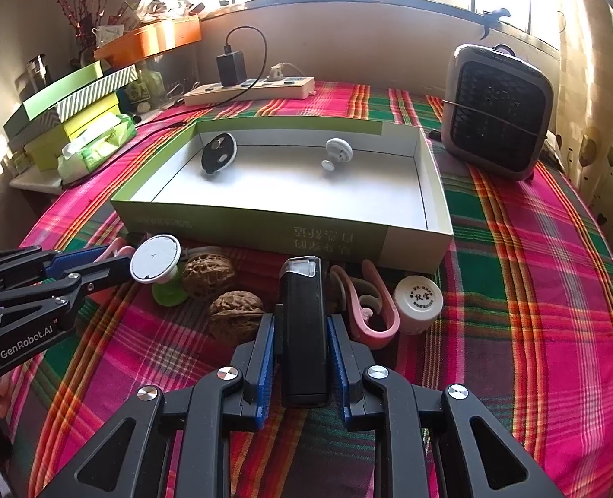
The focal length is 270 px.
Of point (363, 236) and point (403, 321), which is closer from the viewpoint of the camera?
point (403, 321)

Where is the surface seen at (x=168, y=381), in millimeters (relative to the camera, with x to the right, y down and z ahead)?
(-73, 70, 115)

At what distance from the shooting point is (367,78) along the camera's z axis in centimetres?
49.3

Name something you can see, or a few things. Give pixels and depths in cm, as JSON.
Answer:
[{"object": "grey fan heater", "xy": [497, 110], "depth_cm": 18.0}, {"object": "small white jar", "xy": [417, 302], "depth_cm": 12.0}]

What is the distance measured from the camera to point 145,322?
0.138 meters

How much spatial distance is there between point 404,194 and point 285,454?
0.196 metres

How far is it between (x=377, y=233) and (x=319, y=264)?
0.126 feet

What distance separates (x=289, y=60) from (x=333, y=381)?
2.114 ft

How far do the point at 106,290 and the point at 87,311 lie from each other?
0.026 meters

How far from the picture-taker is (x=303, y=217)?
0.139 m

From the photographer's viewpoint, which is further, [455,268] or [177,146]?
[177,146]

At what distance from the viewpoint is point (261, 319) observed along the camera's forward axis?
0.366 ft

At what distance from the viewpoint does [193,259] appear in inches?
5.42

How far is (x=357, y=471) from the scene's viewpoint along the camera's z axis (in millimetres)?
85

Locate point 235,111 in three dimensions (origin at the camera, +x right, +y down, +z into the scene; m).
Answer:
(-0.112, -0.222, 0.376)

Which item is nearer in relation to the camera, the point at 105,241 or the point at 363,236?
the point at 363,236

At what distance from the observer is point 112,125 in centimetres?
31.6

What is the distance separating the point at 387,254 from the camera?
145 mm
